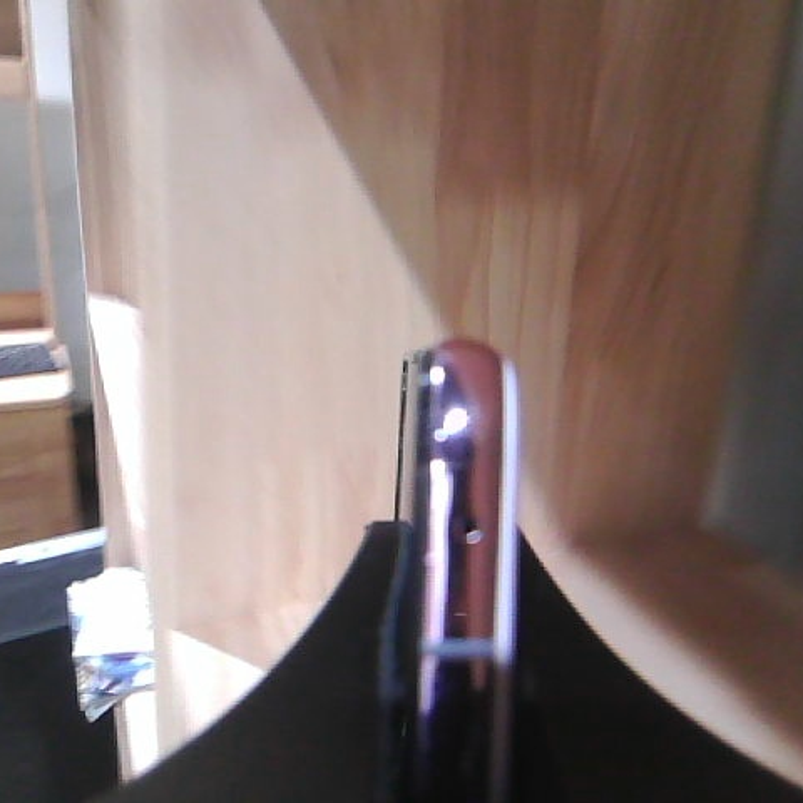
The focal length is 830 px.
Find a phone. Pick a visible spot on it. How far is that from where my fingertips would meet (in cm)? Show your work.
Where the fingertips would meet: pixel (443, 582), depth ~ 12.0 cm
Phone: pixel (457, 489), depth ~ 9.3 cm
Ahead = object depth - fingertip depth = 9.3 - 12.0 = -2.7 cm
Right of the fingertips ~ 0.1 cm
Down from the fingertips ~ -1.7 cm
Distance = sqrt(ahead**2 + right**2 + down**2) = sqrt((-2.7)**2 + 0.1**2 + (-1.7)**2) = 3.2 cm
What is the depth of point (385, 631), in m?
0.086
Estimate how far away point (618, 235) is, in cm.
38.8
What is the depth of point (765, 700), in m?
0.307
